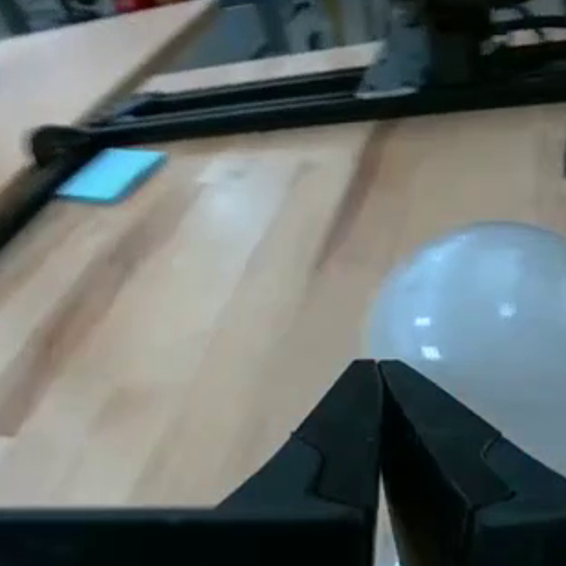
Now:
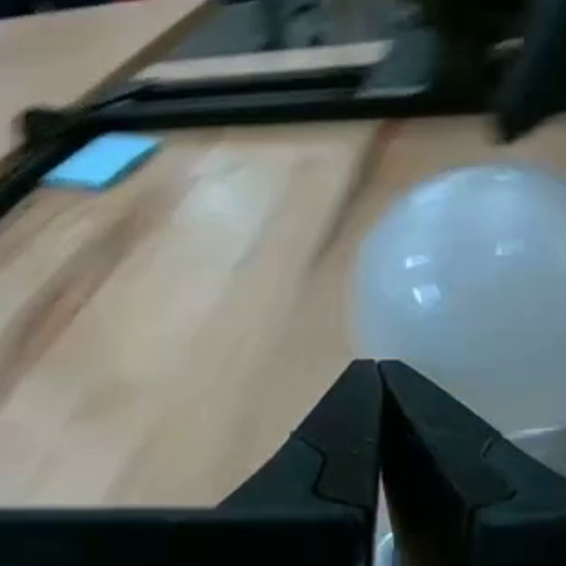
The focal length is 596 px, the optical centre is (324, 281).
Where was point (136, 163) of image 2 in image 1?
[143, 176]
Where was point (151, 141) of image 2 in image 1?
[156, 154]
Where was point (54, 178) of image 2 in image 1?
[65, 194]
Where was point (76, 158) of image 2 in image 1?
[84, 173]
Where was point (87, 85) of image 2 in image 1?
[91, 100]
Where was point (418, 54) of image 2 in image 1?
[409, 54]
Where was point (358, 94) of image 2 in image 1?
[353, 97]
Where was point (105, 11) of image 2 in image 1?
[105, 26]
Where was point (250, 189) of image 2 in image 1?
[254, 196]
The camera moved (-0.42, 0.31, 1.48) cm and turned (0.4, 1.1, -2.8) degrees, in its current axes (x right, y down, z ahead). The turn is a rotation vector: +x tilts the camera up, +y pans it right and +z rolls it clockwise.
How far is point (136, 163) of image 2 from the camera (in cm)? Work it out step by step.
Same point in image 1: (143, 176)
Lens distortion: small
Corrected for the turn = (143, 176) rotated by (-0.4, -1.1, 2.8) degrees = (136, 171)
Disparity in y = 171 - 163 = 8 px, too small to triangulate
Estimated depth ~ 51.2 cm
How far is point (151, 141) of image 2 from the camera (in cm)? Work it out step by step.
Same point in image 1: (156, 154)
Lens distortion: small
Corrected for the turn = (156, 154) rotated by (-0.4, -1.1, 2.8) degrees = (150, 149)
Disparity in y = 149 - 141 = 8 px, too small to triangulate
Estimated depth ~ 52.9 cm
